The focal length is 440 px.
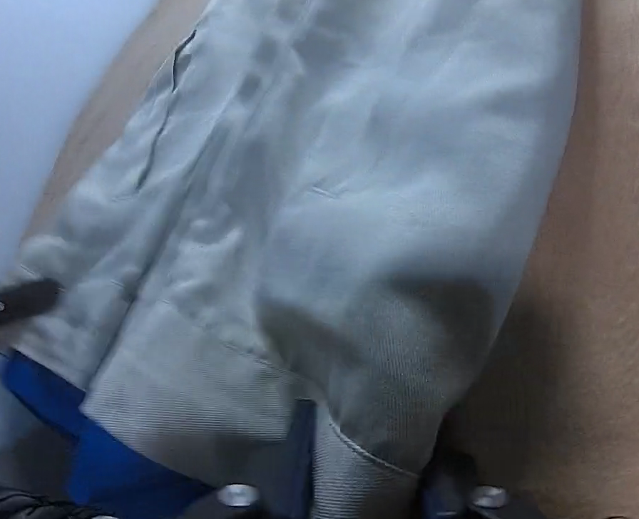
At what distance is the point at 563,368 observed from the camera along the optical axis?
0.109 metres

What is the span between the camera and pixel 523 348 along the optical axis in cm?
11.9

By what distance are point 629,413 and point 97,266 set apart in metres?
0.273

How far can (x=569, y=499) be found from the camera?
9.3 centimetres

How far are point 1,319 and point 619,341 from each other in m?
0.311

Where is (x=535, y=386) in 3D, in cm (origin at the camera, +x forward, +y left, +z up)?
(11.2, -6.2, -3.6)

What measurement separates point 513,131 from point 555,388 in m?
0.076

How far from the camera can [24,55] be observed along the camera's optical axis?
52.3cm

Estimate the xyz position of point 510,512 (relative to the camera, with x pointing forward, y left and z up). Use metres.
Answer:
(0.070, -0.037, -0.050)

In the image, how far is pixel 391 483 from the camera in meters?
0.091

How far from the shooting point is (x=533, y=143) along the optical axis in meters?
0.112

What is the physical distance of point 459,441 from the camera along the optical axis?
12.0 cm

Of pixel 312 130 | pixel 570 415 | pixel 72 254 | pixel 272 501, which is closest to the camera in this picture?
pixel 272 501

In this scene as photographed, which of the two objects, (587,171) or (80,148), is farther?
(80,148)

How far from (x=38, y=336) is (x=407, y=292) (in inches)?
9.46

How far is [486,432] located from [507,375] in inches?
0.72

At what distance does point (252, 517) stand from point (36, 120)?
0.703 meters

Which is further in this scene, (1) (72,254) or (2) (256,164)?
(1) (72,254)

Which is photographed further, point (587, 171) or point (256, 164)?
point (256, 164)

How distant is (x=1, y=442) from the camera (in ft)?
1.448

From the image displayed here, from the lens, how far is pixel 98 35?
618 mm

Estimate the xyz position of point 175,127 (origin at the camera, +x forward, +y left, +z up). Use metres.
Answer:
(0.267, 0.094, 0.087)

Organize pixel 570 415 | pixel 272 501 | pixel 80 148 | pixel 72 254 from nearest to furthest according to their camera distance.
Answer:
1. pixel 272 501
2. pixel 570 415
3. pixel 72 254
4. pixel 80 148
